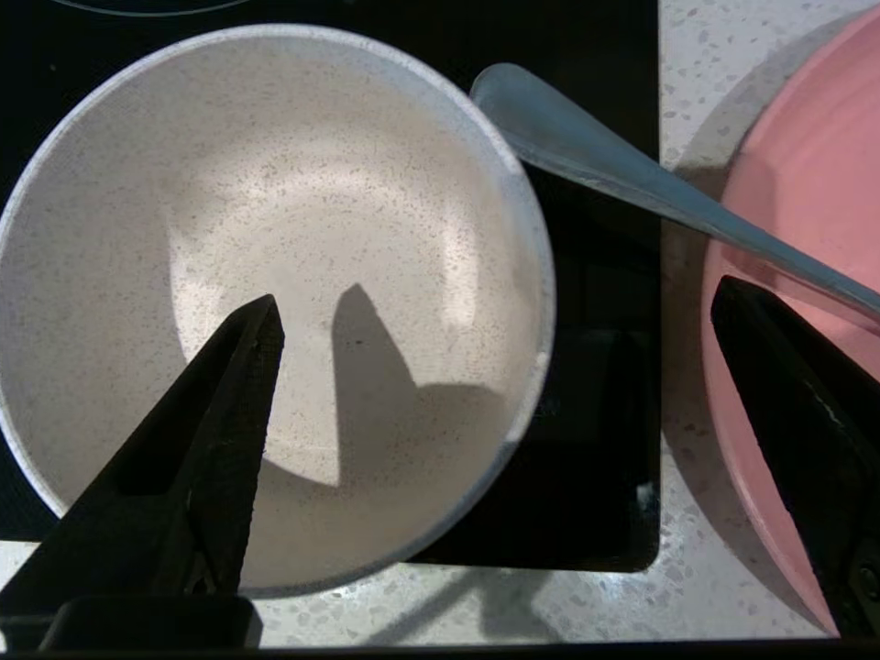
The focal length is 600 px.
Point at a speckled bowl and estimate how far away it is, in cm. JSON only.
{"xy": [278, 163], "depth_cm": 16.6}
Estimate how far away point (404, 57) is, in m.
0.12
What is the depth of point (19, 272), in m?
0.13
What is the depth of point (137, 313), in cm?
15.9
